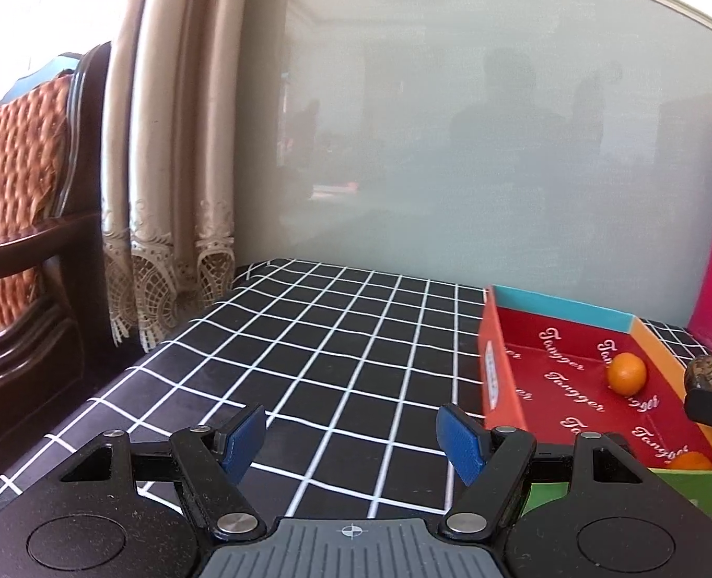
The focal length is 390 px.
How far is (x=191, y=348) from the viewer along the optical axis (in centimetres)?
30.0

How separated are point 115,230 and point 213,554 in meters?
0.552

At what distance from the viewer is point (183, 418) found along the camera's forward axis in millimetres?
221

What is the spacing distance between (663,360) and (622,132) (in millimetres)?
371

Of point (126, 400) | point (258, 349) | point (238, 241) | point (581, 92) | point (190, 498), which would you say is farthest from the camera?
point (238, 241)

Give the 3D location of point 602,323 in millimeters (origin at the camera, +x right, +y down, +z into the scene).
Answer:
(244, 30, 331)

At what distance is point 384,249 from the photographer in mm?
583

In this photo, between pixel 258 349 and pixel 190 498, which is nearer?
pixel 190 498

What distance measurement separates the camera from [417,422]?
243 millimetres

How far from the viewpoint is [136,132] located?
436mm

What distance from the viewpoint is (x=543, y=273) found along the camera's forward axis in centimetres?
53.4

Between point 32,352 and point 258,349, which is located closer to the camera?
point 258,349

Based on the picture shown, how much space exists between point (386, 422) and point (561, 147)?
1.520ft

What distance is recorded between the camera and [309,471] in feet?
0.637

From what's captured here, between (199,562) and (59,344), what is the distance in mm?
651

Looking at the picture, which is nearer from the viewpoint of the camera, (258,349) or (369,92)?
(258,349)

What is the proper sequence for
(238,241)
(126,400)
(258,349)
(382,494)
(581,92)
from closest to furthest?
(382,494) < (126,400) < (258,349) < (581,92) < (238,241)

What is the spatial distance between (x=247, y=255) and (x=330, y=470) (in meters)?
0.498

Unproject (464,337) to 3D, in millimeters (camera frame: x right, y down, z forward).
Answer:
(106, 47, 371)

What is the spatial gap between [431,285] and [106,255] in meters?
0.465

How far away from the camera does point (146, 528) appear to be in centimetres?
5.1

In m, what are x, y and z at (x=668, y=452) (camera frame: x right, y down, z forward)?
(0.239, 0.119, 0.205)

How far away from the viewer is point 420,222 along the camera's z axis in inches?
22.02
